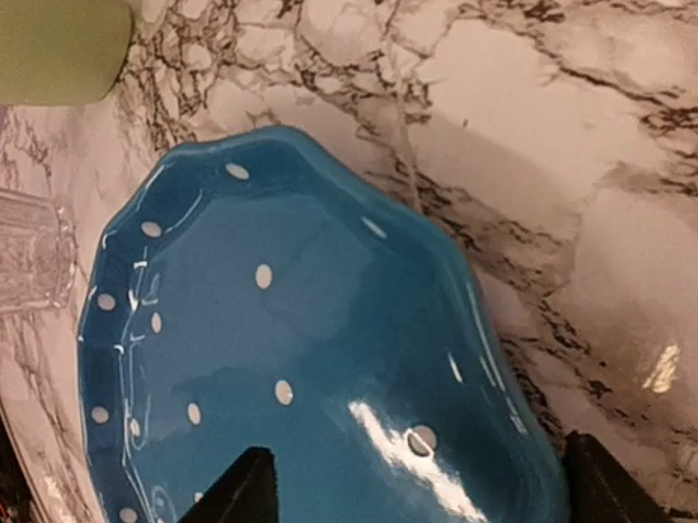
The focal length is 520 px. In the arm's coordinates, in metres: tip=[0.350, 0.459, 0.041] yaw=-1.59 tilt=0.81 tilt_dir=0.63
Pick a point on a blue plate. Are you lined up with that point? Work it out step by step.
Blue plate: pixel (274, 307)
Going straight down, the gripper lands at: (451, 453)
Error right in the picture: about -0.054 m
Error up in the picture: about 0.032 m
Picture right, in the arm's axes = (cos(yaw), sin(yaw)) = (cos(-1.59), sin(-1.59)) = (-0.019, -1.000)
Picture up, in the arm's axes = (-sin(yaw), cos(yaw)) = (1.000, -0.019)
Move = error right * picture right + error up * picture up = -0.054 * (-0.019, -1.000) + 0.032 * (1.000, -0.019) = (0.033, 0.053) m
Goal = tip + move = (0.350, 0.459) + (0.033, 0.053) = (0.383, 0.512) m
Length of the move = sqrt(0.033^2 + 0.053^2) = 0.062 m
Lined up (within 0.02 m)? 0.062 >= 0.02, so no
